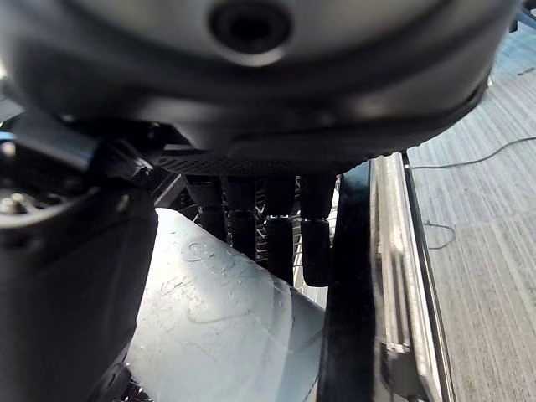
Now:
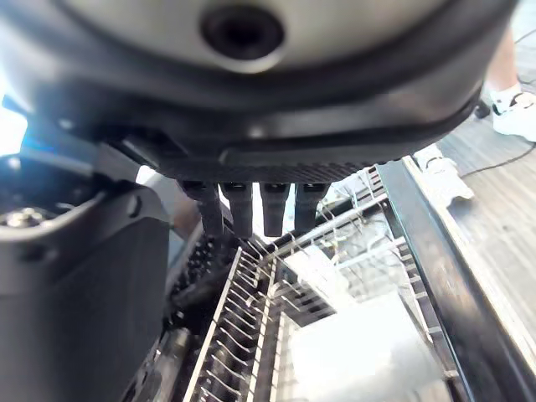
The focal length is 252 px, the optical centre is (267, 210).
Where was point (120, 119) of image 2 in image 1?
on the gripper
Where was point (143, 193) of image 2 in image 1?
on the gripper
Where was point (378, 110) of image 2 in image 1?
moved
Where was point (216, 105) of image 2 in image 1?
moved
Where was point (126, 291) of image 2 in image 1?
on the gripper
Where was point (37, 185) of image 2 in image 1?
moved
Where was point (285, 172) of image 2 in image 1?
on the gripper
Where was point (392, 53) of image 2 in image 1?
on the gripper
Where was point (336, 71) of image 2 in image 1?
on the gripper
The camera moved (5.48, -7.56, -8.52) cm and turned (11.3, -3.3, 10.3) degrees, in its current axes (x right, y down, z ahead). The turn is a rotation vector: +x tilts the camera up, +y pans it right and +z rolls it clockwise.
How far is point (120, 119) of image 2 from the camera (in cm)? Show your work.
Match in image 1: it moves with the camera, so can't triangulate
Depth ≈ 5.2 cm
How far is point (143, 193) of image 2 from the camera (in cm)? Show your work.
Match in image 1: it moves with the camera, so can't triangulate
Depth ≈ 7.2 cm
